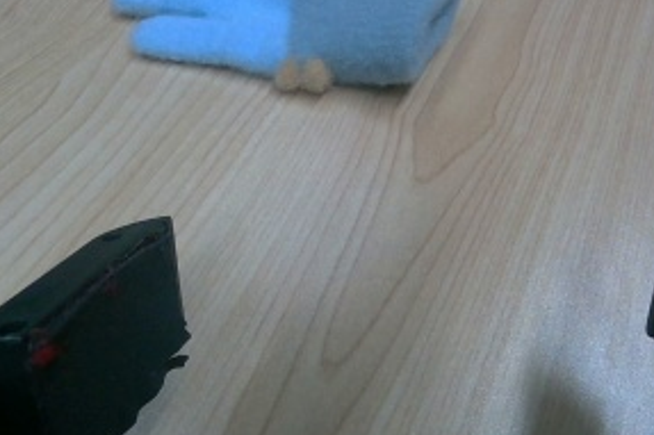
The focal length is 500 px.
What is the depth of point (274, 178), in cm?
14.5
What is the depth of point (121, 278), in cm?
7.3
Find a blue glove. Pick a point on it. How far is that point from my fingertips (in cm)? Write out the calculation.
Where the fingertips would meet: at (411, 256), depth ≈ 11.4 cm
Blue glove: at (292, 14), depth ≈ 16.9 cm
Ahead = object depth − fingertip depth = 16.9 − 11.4 = 5.5 cm
Right of the fingertips ≈ -3.6 cm
Down from the fingertips ≈ -7.9 cm
Distance = √(ahead² + right² + down²) = √(5.5² + (-3.6)² + (-7.9)²) = 10.3 cm
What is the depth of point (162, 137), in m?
0.155
